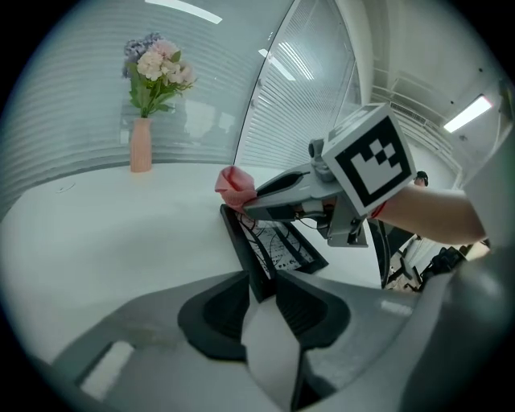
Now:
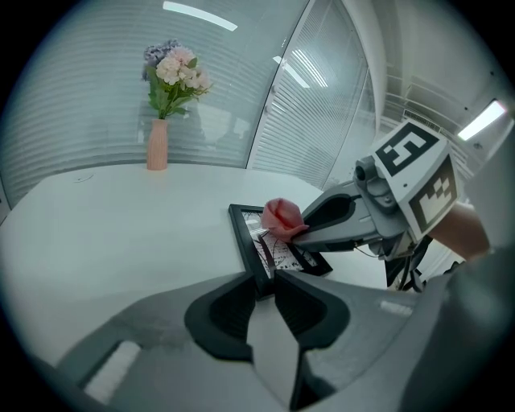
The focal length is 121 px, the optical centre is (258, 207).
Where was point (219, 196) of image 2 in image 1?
[207, 195]
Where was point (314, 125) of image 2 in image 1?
[301, 118]
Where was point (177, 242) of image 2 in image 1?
[168, 248]
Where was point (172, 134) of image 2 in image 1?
[156, 133]
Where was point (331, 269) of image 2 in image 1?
[326, 264]
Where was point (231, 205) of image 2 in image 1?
[222, 205]
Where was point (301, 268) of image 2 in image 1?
[298, 265]
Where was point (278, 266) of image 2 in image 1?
[276, 266]
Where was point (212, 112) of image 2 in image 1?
[197, 107]
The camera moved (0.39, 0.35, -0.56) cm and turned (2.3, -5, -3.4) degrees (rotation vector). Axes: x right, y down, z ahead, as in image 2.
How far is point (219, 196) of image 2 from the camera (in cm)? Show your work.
In image 1: (207, 195)
Lens distortion: small
With the camera's turn undone = (207, 195) rotated by (-2.3, 5, 3.4) degrees = (220, 198)
Parallax in y = 198 − 196 = 2 px, too small to triangulate
Depth by eye ≈ 24.7 cm
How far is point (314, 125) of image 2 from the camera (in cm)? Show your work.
In image 1: (301, 118)
Lens distortion: too large to triangulate
Depth by eye ≈ 66.0 cm
